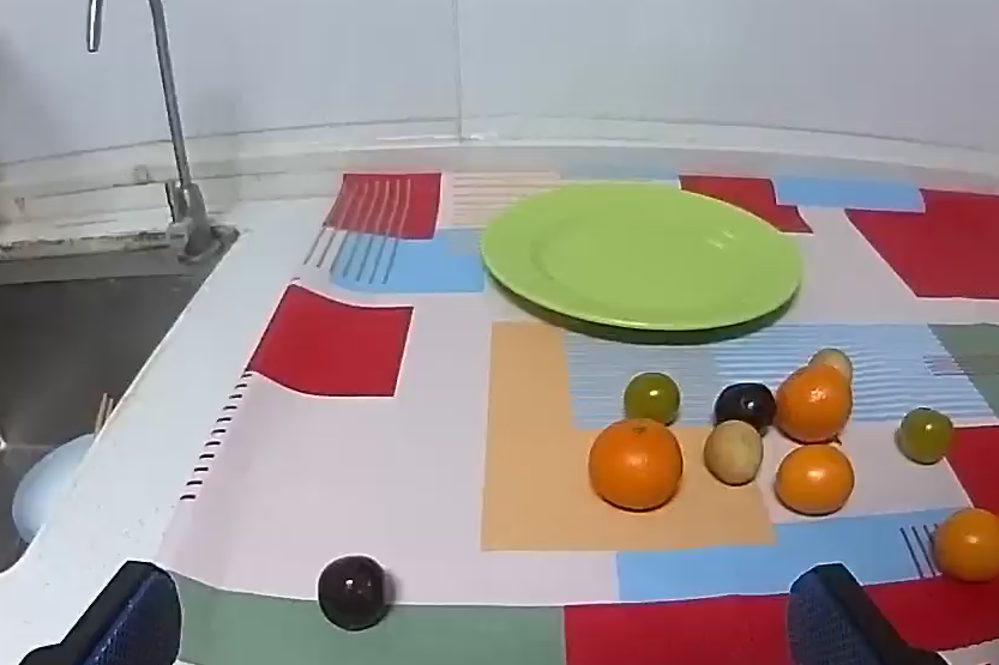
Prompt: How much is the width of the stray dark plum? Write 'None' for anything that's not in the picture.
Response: About 1.1 inches

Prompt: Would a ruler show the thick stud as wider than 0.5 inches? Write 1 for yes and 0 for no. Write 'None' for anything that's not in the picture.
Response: None

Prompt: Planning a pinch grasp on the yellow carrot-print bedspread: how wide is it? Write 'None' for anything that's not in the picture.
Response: None

